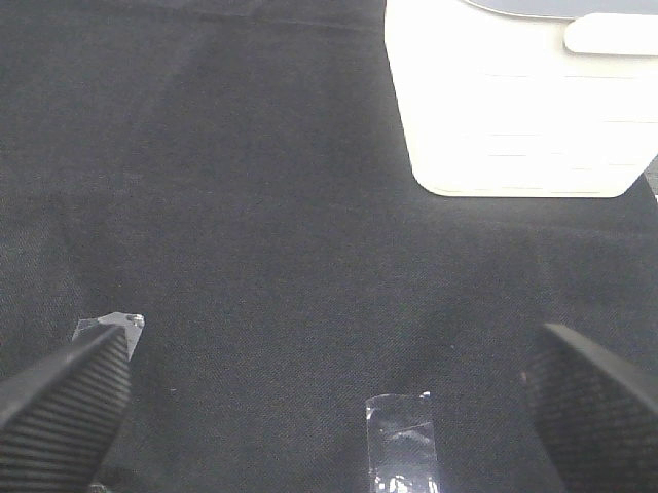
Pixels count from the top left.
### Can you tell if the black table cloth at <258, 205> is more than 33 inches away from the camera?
no

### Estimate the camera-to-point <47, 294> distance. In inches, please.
14.5 inches

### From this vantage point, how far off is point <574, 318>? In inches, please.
15.2 inches

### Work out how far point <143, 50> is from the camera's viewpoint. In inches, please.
20.6 inches

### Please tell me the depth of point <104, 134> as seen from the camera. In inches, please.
18.0 inches

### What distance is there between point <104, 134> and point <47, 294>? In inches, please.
6.2 inches

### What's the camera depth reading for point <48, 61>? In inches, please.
19.9 inches

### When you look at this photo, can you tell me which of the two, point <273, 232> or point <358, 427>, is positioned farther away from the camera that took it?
point <273, 232>

